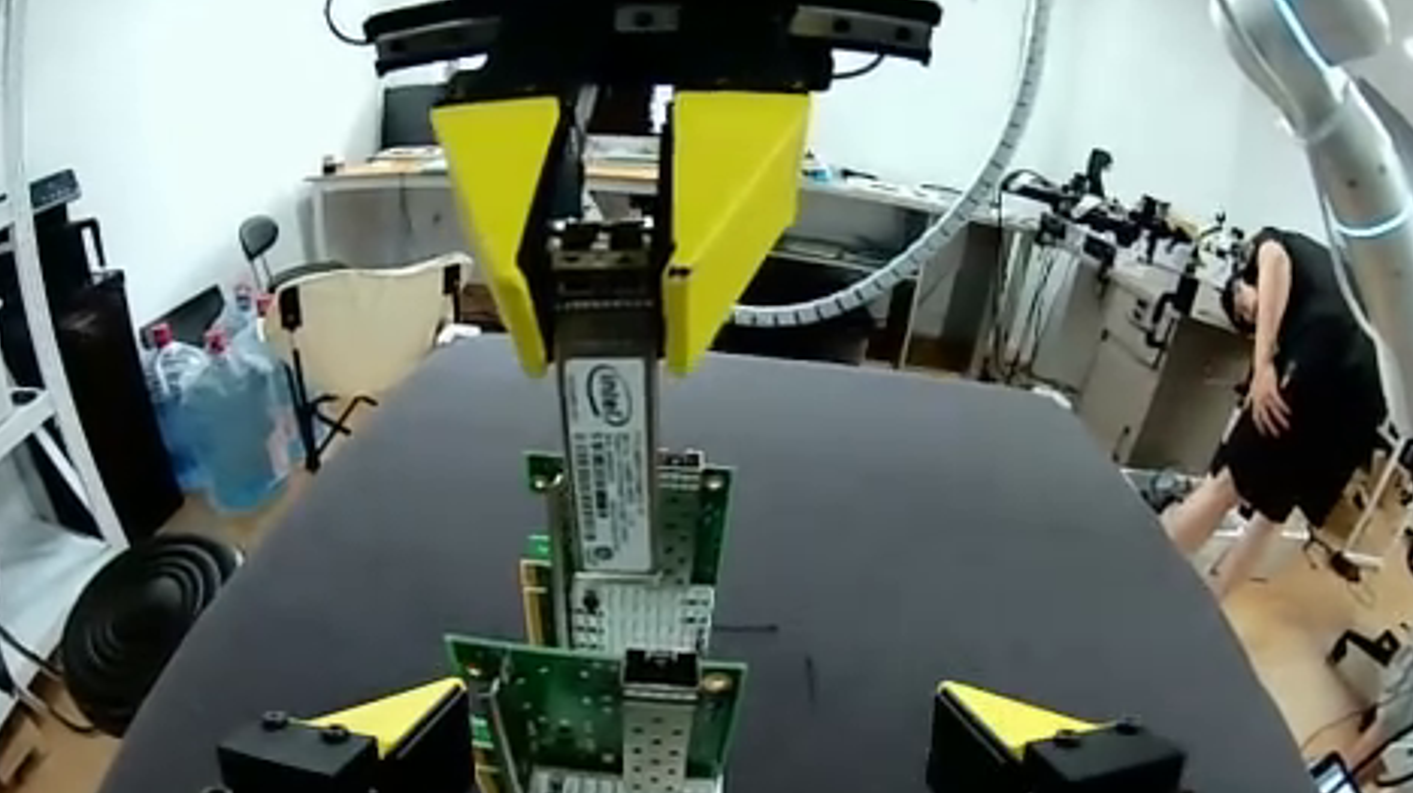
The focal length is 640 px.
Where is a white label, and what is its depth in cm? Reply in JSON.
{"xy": [603, 385], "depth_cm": 8.5}
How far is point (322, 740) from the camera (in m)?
0.073
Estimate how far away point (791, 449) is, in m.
0.502
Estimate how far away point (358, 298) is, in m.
1.181
